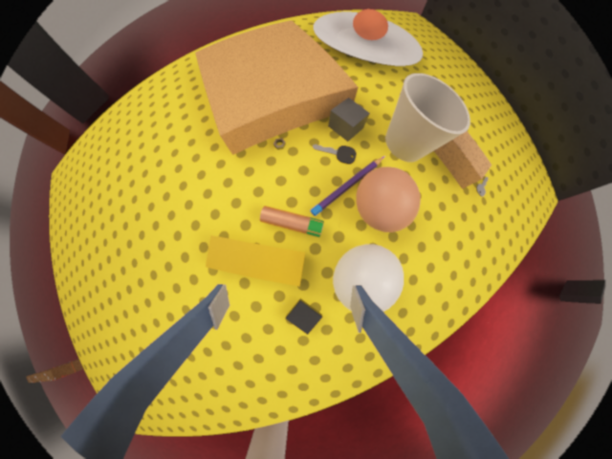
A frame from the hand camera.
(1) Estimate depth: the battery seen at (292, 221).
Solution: Approx. 21.2 centimeters
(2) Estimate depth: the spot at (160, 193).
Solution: Approx. 23.4 centimeters
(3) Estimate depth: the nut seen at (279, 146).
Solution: Approx. 23.6 centimeters
